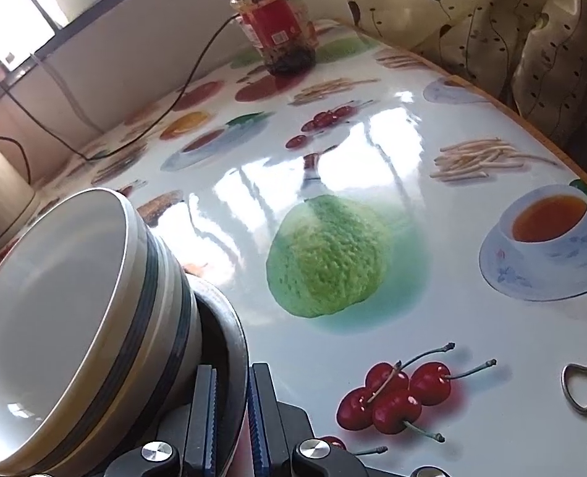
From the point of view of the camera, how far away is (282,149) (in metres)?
0.312

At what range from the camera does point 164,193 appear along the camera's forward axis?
13.46 inches

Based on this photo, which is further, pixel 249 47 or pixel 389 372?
pixel 249 47

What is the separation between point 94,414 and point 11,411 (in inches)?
2.94

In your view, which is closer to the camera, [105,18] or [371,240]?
[371,240]

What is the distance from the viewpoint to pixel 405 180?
0.743 ft

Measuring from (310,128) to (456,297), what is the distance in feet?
0.676

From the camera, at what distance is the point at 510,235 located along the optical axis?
0.557 feet

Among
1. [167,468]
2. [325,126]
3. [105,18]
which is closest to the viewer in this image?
[167,468]

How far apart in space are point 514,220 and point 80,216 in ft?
0.675

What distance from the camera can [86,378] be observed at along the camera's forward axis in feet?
0.237

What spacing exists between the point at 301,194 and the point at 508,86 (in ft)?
1.230

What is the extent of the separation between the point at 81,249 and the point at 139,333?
0.249 feet

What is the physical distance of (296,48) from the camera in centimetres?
41.8

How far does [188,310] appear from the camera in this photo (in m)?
0.113

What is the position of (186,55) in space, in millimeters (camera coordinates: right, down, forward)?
(-175, -331, 604)

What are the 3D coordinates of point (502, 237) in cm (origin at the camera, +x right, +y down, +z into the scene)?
(10.6, -0.3, 17.2)

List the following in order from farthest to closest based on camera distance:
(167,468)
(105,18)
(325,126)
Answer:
(105,18) > (325,126) > (167,468)

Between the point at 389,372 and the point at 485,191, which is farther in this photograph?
the point at 485,191

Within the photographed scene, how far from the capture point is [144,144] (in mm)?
478

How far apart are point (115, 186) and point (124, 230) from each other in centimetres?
32.2

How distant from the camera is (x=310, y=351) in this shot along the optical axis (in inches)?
6.70

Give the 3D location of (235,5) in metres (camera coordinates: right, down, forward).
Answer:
(-0.054, -0.277, 0.385)
